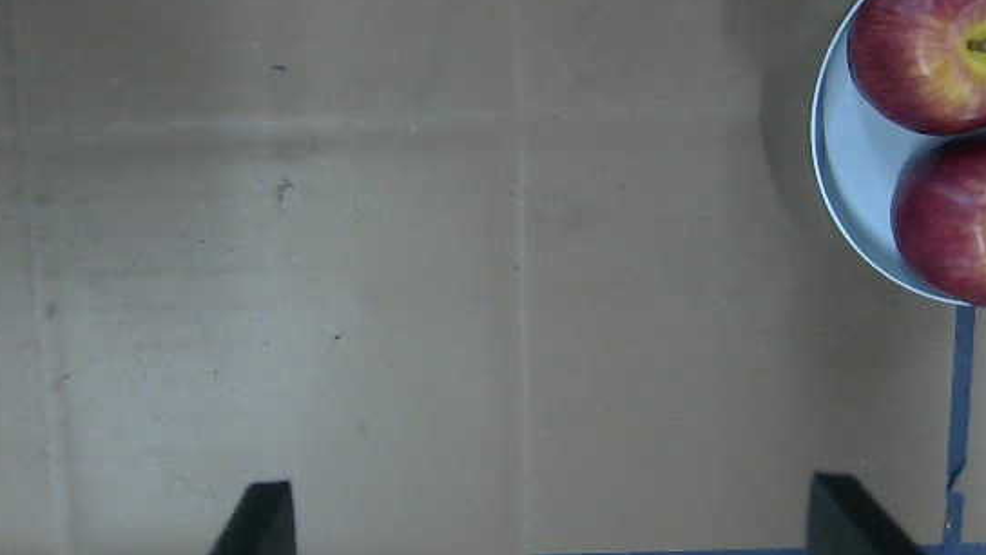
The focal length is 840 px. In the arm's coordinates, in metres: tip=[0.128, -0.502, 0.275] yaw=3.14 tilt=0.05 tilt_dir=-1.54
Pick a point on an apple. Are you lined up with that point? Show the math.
Apple: pixel (948, 38)
Where the gripper would land: (510, 274)
Offset right in the image ≈ 0.182 m
Offset up in the image ≈ 0.106 m
Image right, in the arm's axes = (cos(yaw), sin(yaw)) = (cos(3.14), sin(3.14)) = (-1.000, 0.002)
Image up, in the arm's axes = (-sin(yaw), cos(yaw)) = (-0.002, -1.000)
Move = offset right · image right + offset up · image up = 0.182 · (-1.000, 0.002) + 0.106 · (-0.002, -1.000) = (-0.182, -0.106) m
Target = tip + move = (0.128, -0.502) + (-0.182, -0.106) = (-0.054, -0.608) m
Length of the move = √((-0.182)² + (-0.106)²) = 0.211 m
Lined up (within 0.02 m)? 0.211 ≥ 0.02, so no
